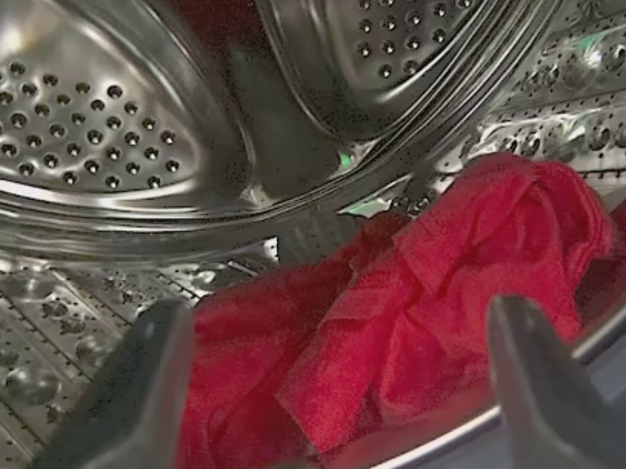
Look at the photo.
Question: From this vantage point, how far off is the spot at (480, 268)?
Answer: 274mm

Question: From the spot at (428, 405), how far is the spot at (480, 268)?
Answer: 54mm

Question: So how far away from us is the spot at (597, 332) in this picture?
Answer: 246mm

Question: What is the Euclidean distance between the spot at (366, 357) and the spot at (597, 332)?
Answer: 84mm

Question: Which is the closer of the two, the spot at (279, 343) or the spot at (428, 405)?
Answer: the spot at (428, 405)

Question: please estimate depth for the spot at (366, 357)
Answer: 284mm

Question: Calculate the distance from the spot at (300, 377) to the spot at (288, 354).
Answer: 24mm

